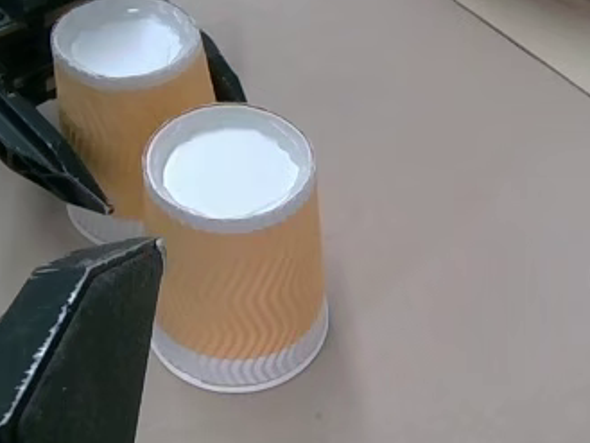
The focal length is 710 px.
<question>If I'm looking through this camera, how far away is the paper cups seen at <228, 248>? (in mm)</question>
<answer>214 millimeters</answer>
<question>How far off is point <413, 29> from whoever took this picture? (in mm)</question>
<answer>414 millimeters</answer>
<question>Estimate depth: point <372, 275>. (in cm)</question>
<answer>30 centimeters</answer>
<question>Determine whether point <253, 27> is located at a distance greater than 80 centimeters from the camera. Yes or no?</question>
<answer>no</answer>
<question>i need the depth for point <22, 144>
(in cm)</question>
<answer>26 centimeters</answer>
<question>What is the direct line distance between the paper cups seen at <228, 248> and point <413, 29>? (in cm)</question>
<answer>25 centimeters</answer>
